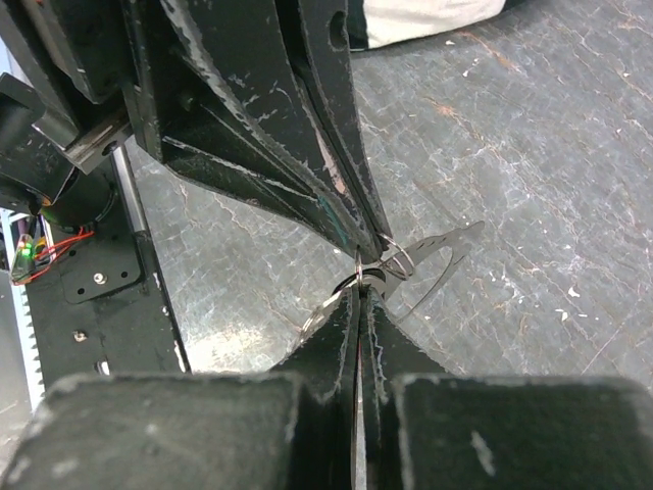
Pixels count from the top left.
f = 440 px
**Verify: the spot at pixel (91, 34) has smaller depth from the camera than the spot at pixel (559, 197).**
yes

**Verify: the spot at pixel (52, 303) has smaller depth from the camera than the spot at pixel (170, 160).**
no

**Verify: the spot at pixel (72, 61) has smaller depth from the camera than the spot at pixel (501, 162).**
yes

